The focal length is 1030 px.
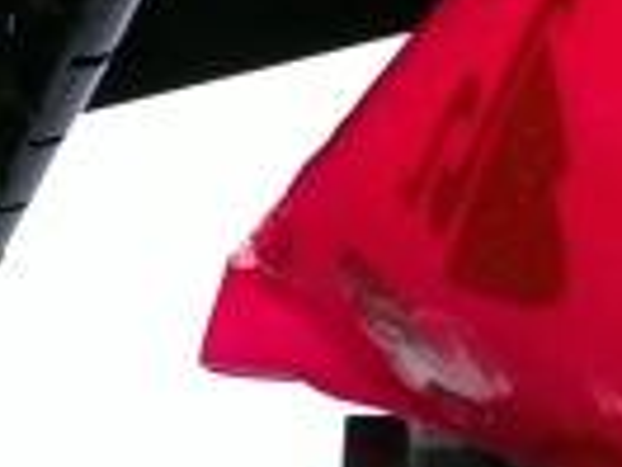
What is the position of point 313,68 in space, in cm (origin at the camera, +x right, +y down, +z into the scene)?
(0.2, -6.7, 42.3)

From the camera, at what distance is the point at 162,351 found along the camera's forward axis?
0.28 meters

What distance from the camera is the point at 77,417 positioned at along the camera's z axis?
0.881 ft

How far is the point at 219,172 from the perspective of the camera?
1.189 ft

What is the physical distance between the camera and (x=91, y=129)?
1.318 feet

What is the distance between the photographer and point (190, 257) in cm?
32.1

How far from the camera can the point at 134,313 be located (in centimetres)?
30.1

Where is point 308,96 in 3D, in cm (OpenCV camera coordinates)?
(0.0, -5.3, 40.1)

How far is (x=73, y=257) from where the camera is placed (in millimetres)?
329

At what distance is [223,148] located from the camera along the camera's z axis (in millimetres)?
375

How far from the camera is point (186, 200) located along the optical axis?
13.76 inches
